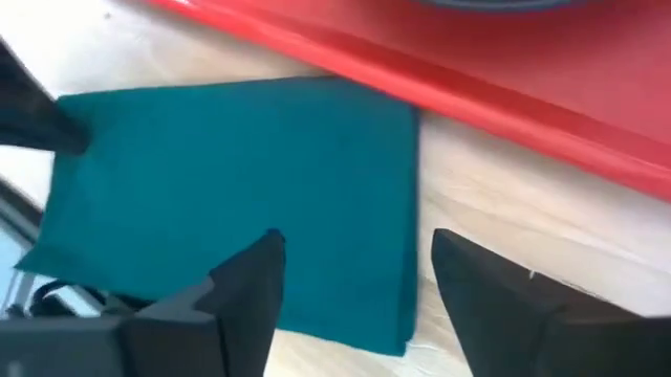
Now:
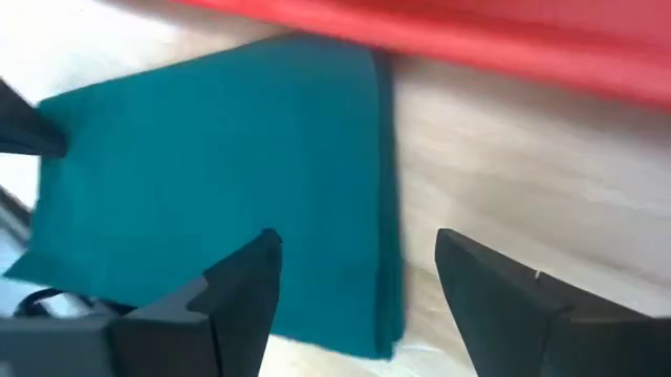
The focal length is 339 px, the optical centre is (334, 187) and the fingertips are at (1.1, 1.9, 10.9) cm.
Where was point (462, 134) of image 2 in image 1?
[477, 179]
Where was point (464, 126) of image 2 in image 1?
[479, 173]
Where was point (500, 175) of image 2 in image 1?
[503, 214]
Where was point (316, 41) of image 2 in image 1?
[355, 85]
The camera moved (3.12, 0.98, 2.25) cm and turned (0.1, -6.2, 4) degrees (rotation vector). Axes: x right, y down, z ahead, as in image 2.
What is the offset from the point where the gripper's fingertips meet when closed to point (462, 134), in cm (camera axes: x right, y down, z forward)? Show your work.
Match in image 1: (477, 179)
Lens distortion: small
With the camera's turn undone = (477, 179) rotated by (-0.1, 6.2, -4) degrees = (521, 167)
Parallax in x = 521 − 462 = 59 px
Pixels from centre = 521 − 334 = 187 px
Depth = (focal length × move right − pixels from centre × move ahead) / parallax = (339 × 3.12 − 187 × 2.25) / 59 = (1057.68 − 420.75) / 59 = 636.93 / 59 = 10.8 cm
Right of the camera = (x − centre x) × depth / focal length = (462 − 334) × 10.8 / 339 = 4.1 cm
Down from the camera = (y − centre y) × depth / focal length = (134 − 187) × 10.8 / 339 = -1.7 cm
From the fingertips = (right, down, depth) − fingertips = (4.1, -1.7, 10.8) − (1.1, 1.9, 10.9) = (3.0, -3.6, -0.1) cm
Is that point where the fingertips would close? no
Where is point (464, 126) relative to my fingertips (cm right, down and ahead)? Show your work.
Match in image 1: (479, 173)
Lens distortion: small
With the camera's turn undone = (479, 173) rotated by (-0.1, 6.2, -4) degrees = (523, 161)
Parallax in x = 523 − 464 = 59 px
Pixels from centre = 523 − 334 = 189 px
Depth = (focal length × move right − pixels from centre × move ahead) / parallax = (339 × 3.12 − 189 × 2.25) / 59 = (1057.68 − 425.25) / 59 = 632.43 / 59 = 10.7 cm
Right of the camera = (x − centre x) × depth / focal length = (464 − 334) × 10.7 / 339 = 4.1 cm
Down from the camera = (y − centre y) × depth / focal length = (126 − 187) × 10.7 / 339 = -1.9 cm
From the fingertips = (right, down, depth) − fingertips = (4.1, -1.9, 10.7) − (1.1, 1.9, 10.9) = (3.0, -3.8, -0.2) cm
Is that point where the fingertips would close? no
